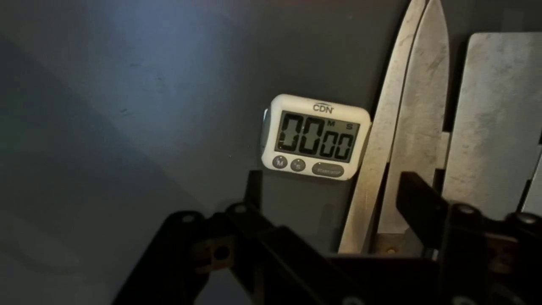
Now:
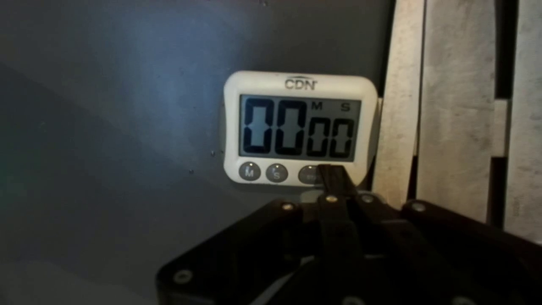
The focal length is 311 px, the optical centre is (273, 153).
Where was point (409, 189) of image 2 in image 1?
[381, 184]
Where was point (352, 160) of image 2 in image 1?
[348, 161]
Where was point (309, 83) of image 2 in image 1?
[328, 108]
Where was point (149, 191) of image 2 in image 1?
[197, 168]
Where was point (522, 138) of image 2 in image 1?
[456, 158]
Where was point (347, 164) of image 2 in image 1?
[345, 164]
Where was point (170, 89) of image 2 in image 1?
[226, 97]
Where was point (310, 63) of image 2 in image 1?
[327, 92]
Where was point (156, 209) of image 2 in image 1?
[200, 182]
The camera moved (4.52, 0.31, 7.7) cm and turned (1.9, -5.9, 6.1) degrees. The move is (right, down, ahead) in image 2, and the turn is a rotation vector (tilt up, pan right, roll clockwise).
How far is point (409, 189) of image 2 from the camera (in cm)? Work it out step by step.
Match in image 1: (381, 184)
Lens distortion: small
Without the rotation = (381, 184) rotated by (-1.9, 5.9, -6.1) degrees = (422, 182)
Disparity in x = 422 − 409 = 13 px
Pixels from centre = 422 − 273 = 149 px
Depth = (focal length × move right − pixels from centre × move ahead) ÷ disparity = (311 × 4.52 − 149 × 7.7) ÷ 13 = (1405.72 − 1147.3) ÷ 13 = 258.42 ÷ 13 = 19.9 cm
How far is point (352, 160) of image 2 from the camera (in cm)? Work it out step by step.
Match in image 1: (348, 161)
Lens distortion: small
Without the rotation = (348, 161) rotated by (-1.9, 5.9, -6.1) degrees = (384, 162)
Disparity in x = 384 − 352 = 32 px
Pixels from centre = 384 − 273 = 111 px
Depth = (focal length × move right − pixels from centre × move ahead) ÷ disparity = (311 × 4.52 − 111 × 7.7) ÷ 32 = (1405.72 − 854.7) ÷ 32 = 551.02 ÷ 32 = 17.2 cm
